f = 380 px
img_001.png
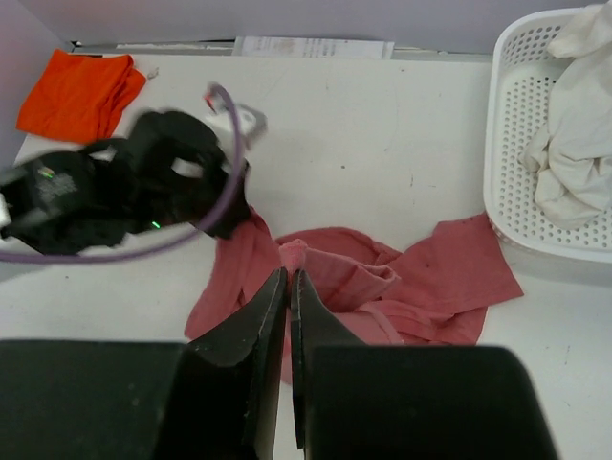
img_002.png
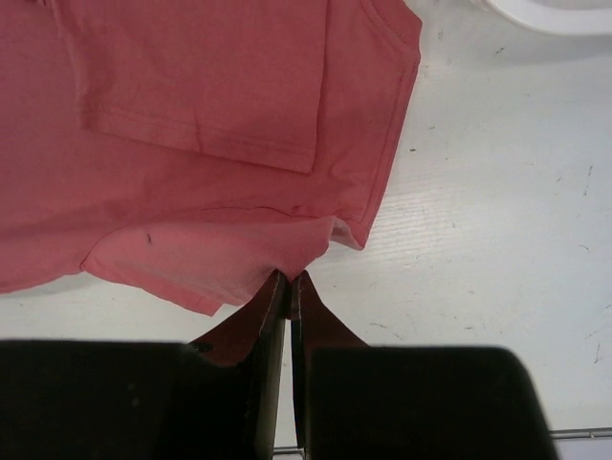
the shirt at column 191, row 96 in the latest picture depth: 289 millimeters.
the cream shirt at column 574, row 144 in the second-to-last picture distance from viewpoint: 499 millimeters.
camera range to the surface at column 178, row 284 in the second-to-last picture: 619 millimeters.
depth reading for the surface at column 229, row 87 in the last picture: 285 millimeters.
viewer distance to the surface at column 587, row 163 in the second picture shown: 295 millimeters.
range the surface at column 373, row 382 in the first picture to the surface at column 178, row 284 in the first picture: 629 millimeters.
